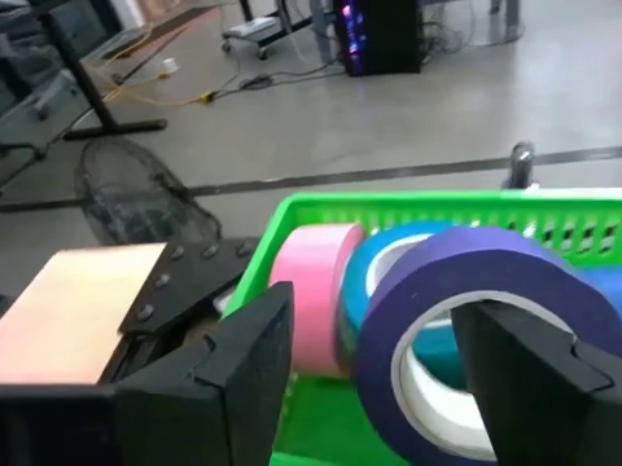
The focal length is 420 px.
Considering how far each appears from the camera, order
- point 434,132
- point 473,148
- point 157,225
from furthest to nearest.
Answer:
point 434,132 → point 473,148 → point 157,225

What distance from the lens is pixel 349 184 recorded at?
182.4 centimetres

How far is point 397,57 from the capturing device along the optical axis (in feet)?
8.122

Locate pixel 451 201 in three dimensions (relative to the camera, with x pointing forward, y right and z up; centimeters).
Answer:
(16.6, 5.7, 1.3)

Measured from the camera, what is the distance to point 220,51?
142.37 inches

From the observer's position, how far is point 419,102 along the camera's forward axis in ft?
7.361

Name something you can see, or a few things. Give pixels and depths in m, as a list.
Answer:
- pink tape (314, 285): 0.144 m

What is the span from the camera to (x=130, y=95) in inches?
130.55

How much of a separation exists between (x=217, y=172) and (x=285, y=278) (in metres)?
2.097

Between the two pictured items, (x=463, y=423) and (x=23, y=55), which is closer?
(x=463, y=423)

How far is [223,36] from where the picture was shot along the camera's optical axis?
361.8 cm

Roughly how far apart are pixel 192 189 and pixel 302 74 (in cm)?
128.1

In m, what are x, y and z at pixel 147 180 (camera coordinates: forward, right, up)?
(1.444, -0.548, 0.176)

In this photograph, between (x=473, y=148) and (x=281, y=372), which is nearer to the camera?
(x=281, y=372)

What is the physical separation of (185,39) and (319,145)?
271.1cm

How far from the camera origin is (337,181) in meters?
1.865

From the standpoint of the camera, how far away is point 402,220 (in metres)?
0.174

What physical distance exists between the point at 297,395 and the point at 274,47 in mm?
3544
